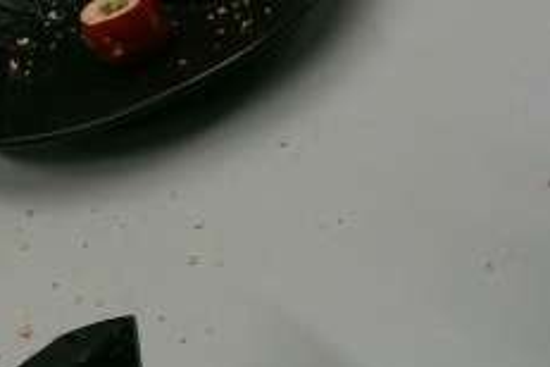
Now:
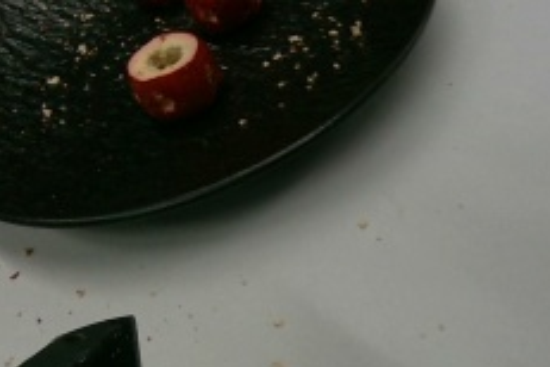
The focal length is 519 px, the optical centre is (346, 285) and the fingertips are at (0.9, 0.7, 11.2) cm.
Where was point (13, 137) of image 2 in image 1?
out of view
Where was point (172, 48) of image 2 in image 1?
out of view
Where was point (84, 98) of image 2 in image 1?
[49, 54]
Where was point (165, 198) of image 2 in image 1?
[100, 118]
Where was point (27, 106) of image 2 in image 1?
out of view
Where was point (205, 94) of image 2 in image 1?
[150, 38]
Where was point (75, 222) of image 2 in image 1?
[23, 140]
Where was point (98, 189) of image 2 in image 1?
[48, 117]
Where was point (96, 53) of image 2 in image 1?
[64, 18]
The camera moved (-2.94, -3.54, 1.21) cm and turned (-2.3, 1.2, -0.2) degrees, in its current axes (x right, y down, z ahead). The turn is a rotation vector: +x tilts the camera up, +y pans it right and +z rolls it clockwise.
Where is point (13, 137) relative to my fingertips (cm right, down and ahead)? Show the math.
In image 1: out of view, so can't triangulate
Estimated depth ≈ 19.3 cm
Right of the camera ≈ -12.5 cm
Down from the camera ≈ -5.6 cm
From the fingertips = (right, down, depth) − fingertips = (-12.5, -5.6, 19.3) − (0.9, 0.7, 11.2) = (-13.4, -6.3, 8.1) cm
Between the fingers? no
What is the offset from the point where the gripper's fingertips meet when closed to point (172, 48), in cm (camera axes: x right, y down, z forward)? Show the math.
In image 1: out of view, so can't triangulate
Estimated depth ≈ 17.8 cm
Right of the camera = (x − centre x) × depth ÷ focal length = (172 − 346) × 17.8 ÷ 519 = -6.0 cm
Down from the camera = (y − centre y) × depth ÷ focal length = (48 − 285) × 17.8 ÷ 519 = -8.1 cm
From the fingertips = (right, down, depth) − fingertips = (-6.0, -8.1, 17.8) − (0.9, 0.7, 11.2) = (-6.9, -8.8, 6.6) cm
Between the fingers? no
